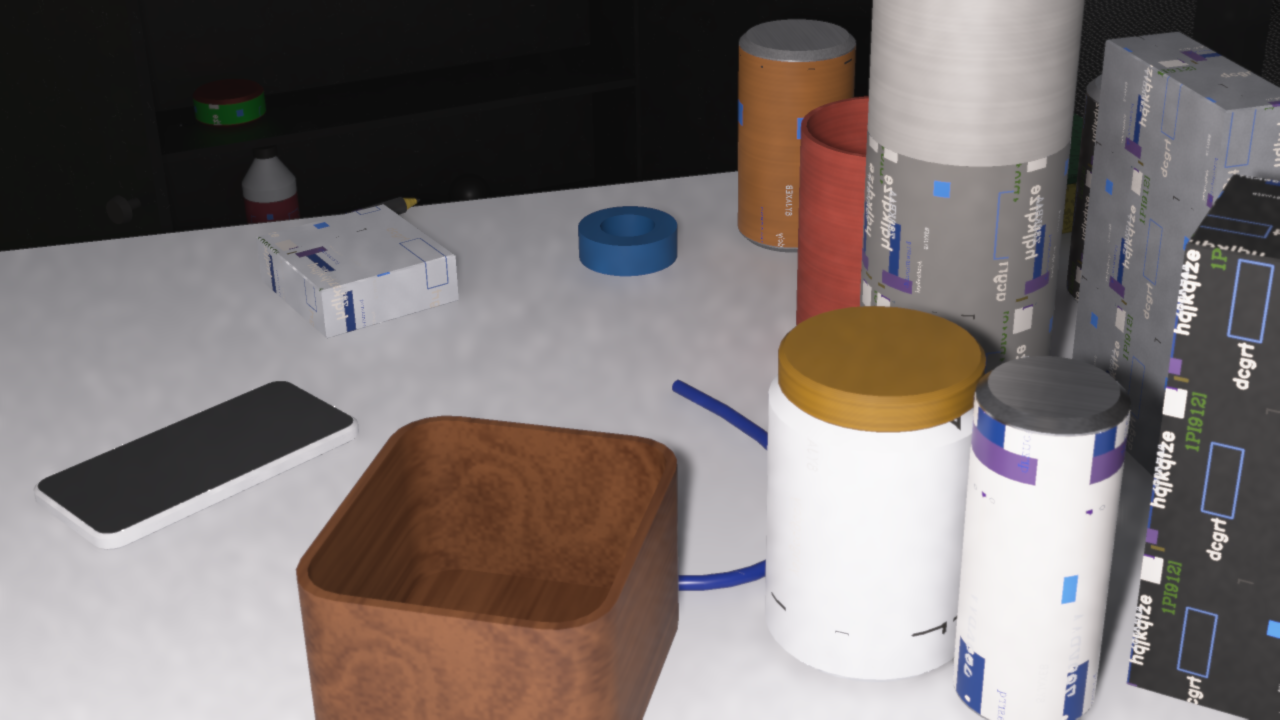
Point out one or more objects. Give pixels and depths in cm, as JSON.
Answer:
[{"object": "can", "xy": [1038, 537], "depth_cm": 62.2}, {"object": "jar", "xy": [869, 490], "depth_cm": 64.7}]

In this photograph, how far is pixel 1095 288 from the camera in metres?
0.848

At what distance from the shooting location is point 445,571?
76.0cm

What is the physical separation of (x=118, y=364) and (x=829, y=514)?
1.465 feet

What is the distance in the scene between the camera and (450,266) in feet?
3.236

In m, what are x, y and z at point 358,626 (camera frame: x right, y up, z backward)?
(-0.097, -0.092, -0.621)

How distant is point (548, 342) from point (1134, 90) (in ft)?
1.085

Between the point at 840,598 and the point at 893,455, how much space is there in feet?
0.217

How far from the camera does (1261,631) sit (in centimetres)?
65.0

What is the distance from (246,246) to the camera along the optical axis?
1070mm

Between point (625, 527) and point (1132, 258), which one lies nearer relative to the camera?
point (625, 527)

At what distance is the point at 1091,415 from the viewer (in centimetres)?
60.5

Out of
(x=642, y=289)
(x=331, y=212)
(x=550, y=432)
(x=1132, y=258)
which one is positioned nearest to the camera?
(x=550, y=432)

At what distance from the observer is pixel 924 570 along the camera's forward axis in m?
0.665

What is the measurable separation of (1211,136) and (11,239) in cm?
144.6

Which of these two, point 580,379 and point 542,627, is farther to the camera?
point 580,379

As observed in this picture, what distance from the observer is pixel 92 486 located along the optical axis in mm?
816

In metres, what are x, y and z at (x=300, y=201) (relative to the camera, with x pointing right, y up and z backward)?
(-0.445, 0.208, -2.352)
